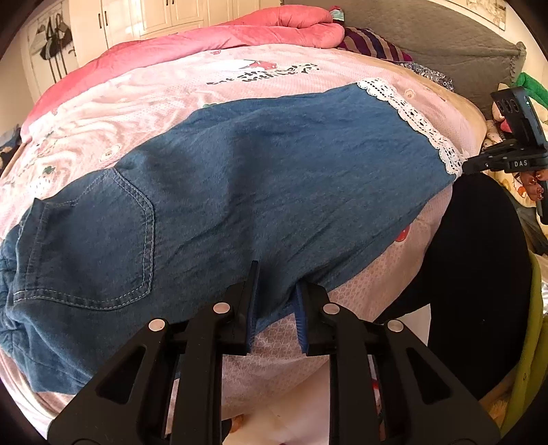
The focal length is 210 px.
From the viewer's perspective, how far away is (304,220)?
0.14 meters

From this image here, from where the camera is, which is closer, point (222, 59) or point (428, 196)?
point (428, 196)

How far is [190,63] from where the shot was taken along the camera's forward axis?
0.43 metres

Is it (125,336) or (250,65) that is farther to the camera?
(250,65)

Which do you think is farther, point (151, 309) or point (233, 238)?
point (233, 238)

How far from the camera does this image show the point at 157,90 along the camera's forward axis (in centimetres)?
32.6

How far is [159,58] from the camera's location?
1.534ft

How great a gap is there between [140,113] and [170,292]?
30.4cm

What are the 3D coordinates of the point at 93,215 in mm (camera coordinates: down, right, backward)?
(-2, -132, -113)

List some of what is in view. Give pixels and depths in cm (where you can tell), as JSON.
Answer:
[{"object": "pink printed bedspread", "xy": [192, 92], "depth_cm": 29.7}, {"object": "pants", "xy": [260, 178], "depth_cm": 14.7}, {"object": "back pocket", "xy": [92, 246], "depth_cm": 10.6}, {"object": "pink quilt", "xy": [212, 38]}]

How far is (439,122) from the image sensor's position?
26.9 centimetres

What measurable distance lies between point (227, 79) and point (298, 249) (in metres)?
0.37

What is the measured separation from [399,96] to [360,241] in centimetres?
25.8

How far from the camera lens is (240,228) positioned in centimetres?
12.8

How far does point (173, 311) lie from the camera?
97mm

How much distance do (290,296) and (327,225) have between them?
0.05m

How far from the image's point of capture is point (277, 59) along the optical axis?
432mm

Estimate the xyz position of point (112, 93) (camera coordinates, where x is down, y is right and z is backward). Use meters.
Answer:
(-0.330, -0.425, -0.357)
